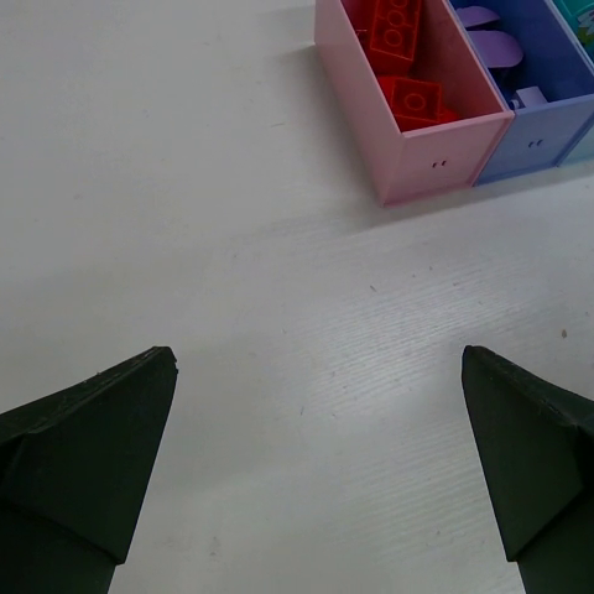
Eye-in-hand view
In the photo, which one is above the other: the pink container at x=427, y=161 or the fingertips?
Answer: In the photo, the pink container at x=427, y=161 is above the fingertips.
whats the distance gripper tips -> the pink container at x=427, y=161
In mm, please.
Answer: Estimated at 203 mm.
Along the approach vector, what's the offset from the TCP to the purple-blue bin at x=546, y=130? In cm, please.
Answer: 20.9 cm from the fingertips.
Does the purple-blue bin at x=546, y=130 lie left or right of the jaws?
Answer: Right, no doubt.
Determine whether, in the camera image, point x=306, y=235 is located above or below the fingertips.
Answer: In the camera image, point x=306, y=235 is above the fingertips.
